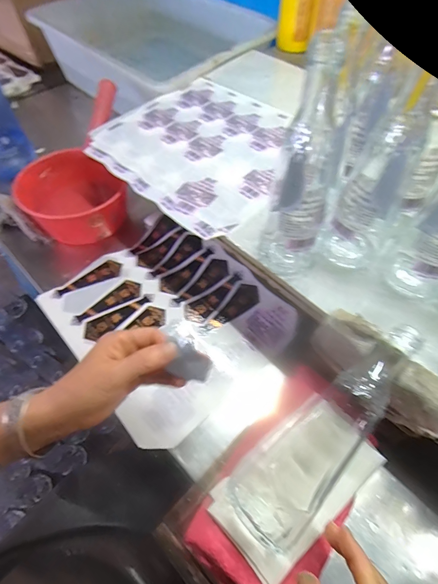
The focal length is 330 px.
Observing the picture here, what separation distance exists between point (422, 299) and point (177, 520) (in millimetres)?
329

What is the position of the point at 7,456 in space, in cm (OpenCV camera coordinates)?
(-18.5, 14.4, 28.6)

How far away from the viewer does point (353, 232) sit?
0.329 meters

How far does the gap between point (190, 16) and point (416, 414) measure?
45.03 inches

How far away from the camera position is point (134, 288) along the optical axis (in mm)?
503

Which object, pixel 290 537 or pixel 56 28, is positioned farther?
pixel 56 28

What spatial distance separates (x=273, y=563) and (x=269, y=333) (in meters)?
0.250

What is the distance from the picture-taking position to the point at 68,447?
825 millimetres

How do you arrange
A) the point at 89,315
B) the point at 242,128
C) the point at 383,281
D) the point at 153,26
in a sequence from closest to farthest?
1. the point at 383,281
2. the point at 89,315
3. the point at 242,128
4. the point at 153,26

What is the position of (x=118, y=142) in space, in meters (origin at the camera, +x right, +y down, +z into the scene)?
(-0.164, -0.242, 0.533)

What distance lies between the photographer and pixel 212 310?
0.483m

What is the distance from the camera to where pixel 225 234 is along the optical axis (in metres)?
0.413

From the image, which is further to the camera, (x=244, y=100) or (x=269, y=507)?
(x=244, y=100)

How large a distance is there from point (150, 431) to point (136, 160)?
38.7 centimetres

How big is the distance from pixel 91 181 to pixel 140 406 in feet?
1.426

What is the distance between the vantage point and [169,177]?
18.66 inches

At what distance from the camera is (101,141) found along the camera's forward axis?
53.5 centimetres

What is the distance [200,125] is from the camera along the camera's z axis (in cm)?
54.8

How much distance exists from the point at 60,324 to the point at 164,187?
0.241m

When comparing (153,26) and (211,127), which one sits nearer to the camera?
(211,127)

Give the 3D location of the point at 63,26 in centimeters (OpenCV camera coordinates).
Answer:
(-40.2, -68.5, 84.6)

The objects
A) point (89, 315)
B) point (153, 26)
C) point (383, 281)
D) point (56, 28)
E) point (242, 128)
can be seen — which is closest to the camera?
point (383, 281)

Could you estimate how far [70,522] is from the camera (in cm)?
38.3
